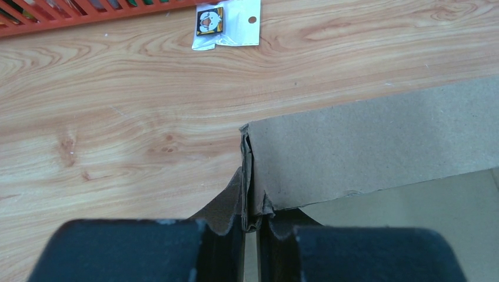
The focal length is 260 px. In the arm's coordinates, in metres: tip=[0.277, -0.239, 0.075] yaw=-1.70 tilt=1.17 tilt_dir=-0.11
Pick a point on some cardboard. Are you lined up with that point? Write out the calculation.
Cardboard: at (361, 147)
Spot straight below the gripper: (251, 173)
Gap right in the picture ≈ 0.037 m
Gap up in the picture ≈ -0.003 m
Picture right, in the arm's axes = (cos(yaw), sin(yaw)) = (cos(-1.70), sin(-1.70)) = (-0.129, -0.992)
Picture up, in the arm's axes = (-sin(yaw), cos(yaw)) = (0.992, -0.129)
Move = gap right × picture right + gap up × picture up = 0.037 × (-0.129, -0.992) + (-0.003) × (0.992, -0.129) = (-0.008, -0.036) m
Goal = tip + move = (0.277, -0.239) + (-0.008, -0.036) = (0.269, -0.275) m
Distance to move = √((-0.008)² + (-0.036)²) = 0.037 m
Lined up (within 0.02 m)? 0.037 ≥ 0.02, so no
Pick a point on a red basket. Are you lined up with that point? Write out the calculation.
Red basket: at (28, 16)
Spot straight below the gripper: (251, 173)
Gap right in the picture ≈ -0.202 m
Gap up in the picture ≈ 0.144 m
Picture right, in the arm's axes = (cos(yaw), sin(yaw)) = (cos(-1.70), sin(-1.70)) = (-0.129, -0.992)
Picture up, in the arm's axes = (-sin(yaw), cos(yaw)) = (0.992, -0.129)
Move = gap right × picture right + gap up × picture up = -0.202 × (-0.129, -0.992) + 0.144 × (0.992, -0.129) = (0.169, 0.182) m
Goal = tip + move = (0.277, -0.239) + (0.169, 0.182) = (0.446, -0.057) m
Distance to move = √(0.169² + 0.182²) = 0.248 m
Lined up (within 0.02 m)? 0.248 ≥ 0.02, so no
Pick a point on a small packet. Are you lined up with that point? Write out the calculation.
Small packet: at (228, 20)
Spot straight below the gripper: (251, 173)
Gap right in the picture ≈ -0.027 m
Gap up in the picture ≈ 0.156 m
Picture right, in the arm's axes = (cos(yaw), sin(yaw)) = (cos(-1.70), sin(-1.70)) = (-0.129, -0.992)
Picture up, in the arm's axes = (-sin(yaw), cos(yaw)) = (0.992, -0.129)
Move = gap right × picture right + gap up × picture up = -0.027 × (-0.129, -0.992) + 0.156 × (0.992, -0.129) = (0.158, 0.007) m
Goal = tip + move = (0.277, -0.239) + (0.158, 0.007) = (0.435, -0.232) m
Distance to move = √(0.158² + 0.007²) = 0.158 m
Lined up (within 0.02 m)? 0.158 ≥ 0.02, so no
